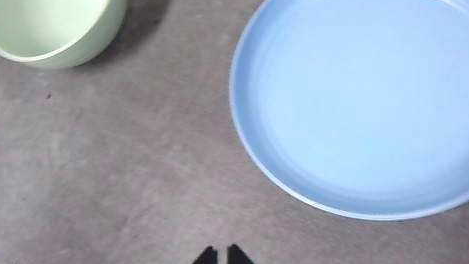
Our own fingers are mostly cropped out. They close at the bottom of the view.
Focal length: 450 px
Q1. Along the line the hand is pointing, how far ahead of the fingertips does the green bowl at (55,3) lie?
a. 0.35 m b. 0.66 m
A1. a

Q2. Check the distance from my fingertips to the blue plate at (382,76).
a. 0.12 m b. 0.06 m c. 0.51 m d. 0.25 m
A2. d

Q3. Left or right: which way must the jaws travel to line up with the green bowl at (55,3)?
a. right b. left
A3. b

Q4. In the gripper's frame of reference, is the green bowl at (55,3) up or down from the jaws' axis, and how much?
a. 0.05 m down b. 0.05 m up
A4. b

